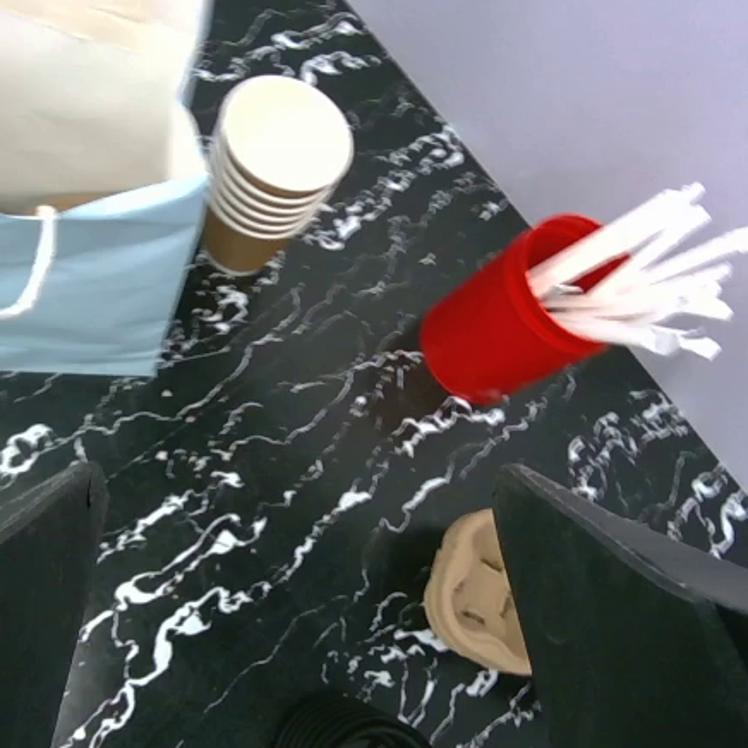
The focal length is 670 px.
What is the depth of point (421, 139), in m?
0.682
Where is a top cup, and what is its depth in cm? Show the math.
Pixel: (285, 132)
Opposite edges: (236, 87), (332, 183)
Apparent size = sqrt((332 - 236)^2 + (183 - 87)^2) = 136 px
Physical size: about 8.9 cm
Distance = focal length * physical size / apparent size = 670 * 8.9 / 136 = 43.8 cm
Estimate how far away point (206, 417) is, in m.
0.528
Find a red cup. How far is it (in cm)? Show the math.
Pixel: (491, 340)
Opposite edges: (496, 258), (549, 373)
Apparent size = sqrt((549 - 496)^2 + (373 - 258)^2) = 127 px
Physical size: about 9.9 cm
Distance = focal length * physical size / apparent size = 670 * 9.9 / 127 = 52.2 cm
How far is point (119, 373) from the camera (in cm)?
51.0
